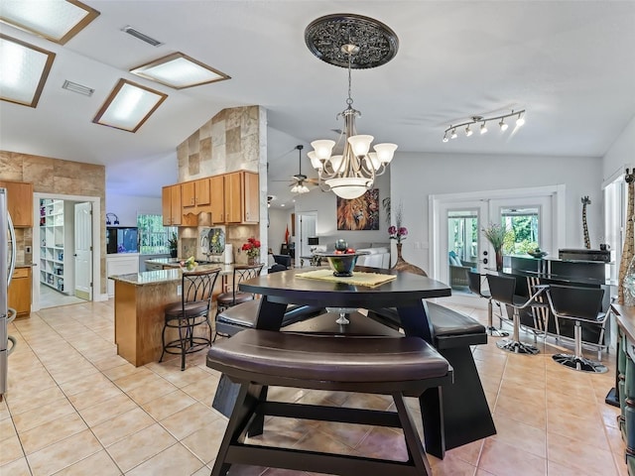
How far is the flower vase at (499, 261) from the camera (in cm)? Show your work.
Edge pixels: (498, 250), (500, 271)
Real size ~ 28.2 cm
Apparent size = sqrt((500 - 498)**2 + (271 - 250)**2) = 21 px
Focal length ~ 310 px
Distance from the camera = focal length * real size / apparent size = 310 * 28.2 / 21 = 416.3 cm
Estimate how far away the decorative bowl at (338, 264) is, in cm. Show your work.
Edge pixels: (318, 255), (363, 253)
Real size ~ 28.4 cm
Apparent size = sqrt((363 - 318)**2 + (255 - 253)**2) = 45 px
Distance from the camera = focal length * real size / apparent size = 310 * 28.4 / 45 = 195.6 cm
